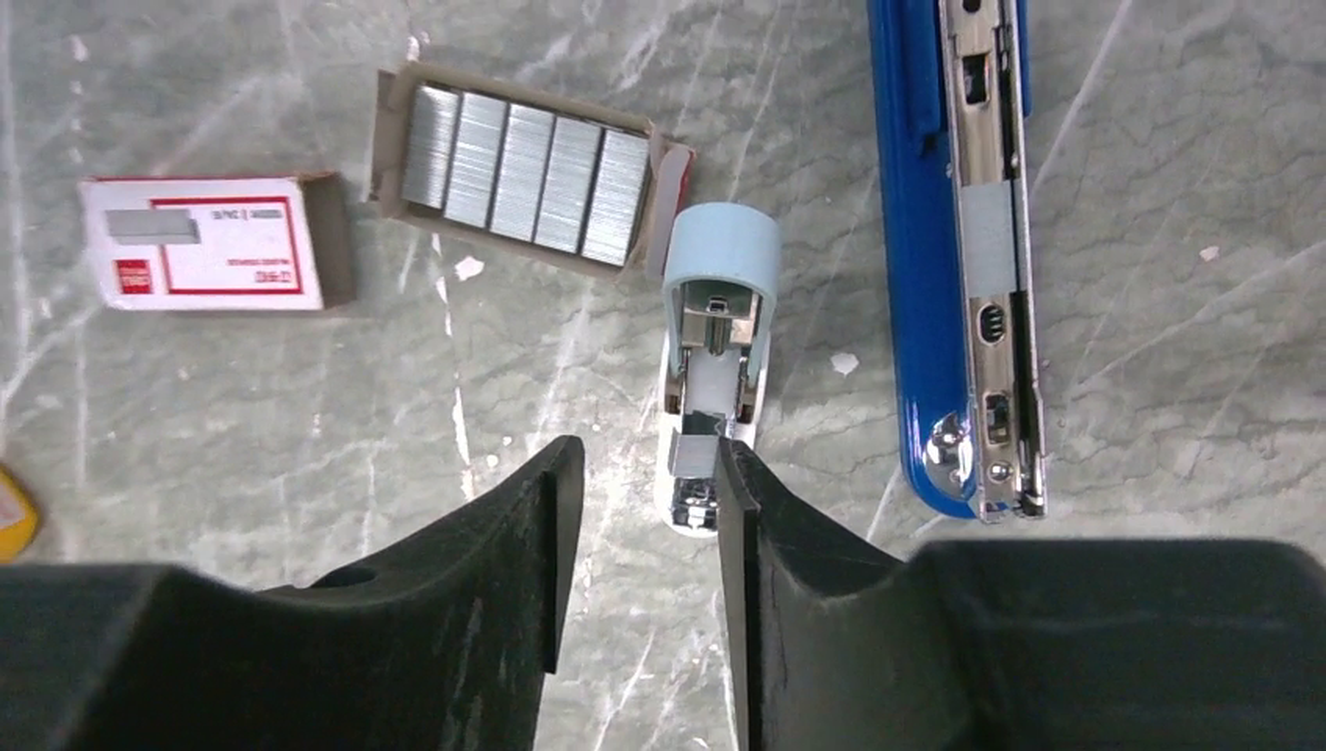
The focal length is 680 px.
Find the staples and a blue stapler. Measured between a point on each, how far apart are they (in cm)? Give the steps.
Staples: pixel (518, 171), depth ≈ 18.5 cm
Blue stapler: pixel (954, 252), depth ≈ 17.1 cm
Difference across the image ≈ 11.6 cm
Depth difference = 18.5 − 17.1 = 1.4 cm
Distance = √(difference across the image² + depth difference²) = √(11.6² + 1.4²) = 11.7 cm
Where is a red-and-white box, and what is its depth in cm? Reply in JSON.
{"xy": [211, 241], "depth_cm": 18.9}
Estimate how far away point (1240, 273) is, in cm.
17.7
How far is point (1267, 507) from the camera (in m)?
0.19
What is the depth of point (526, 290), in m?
0.20
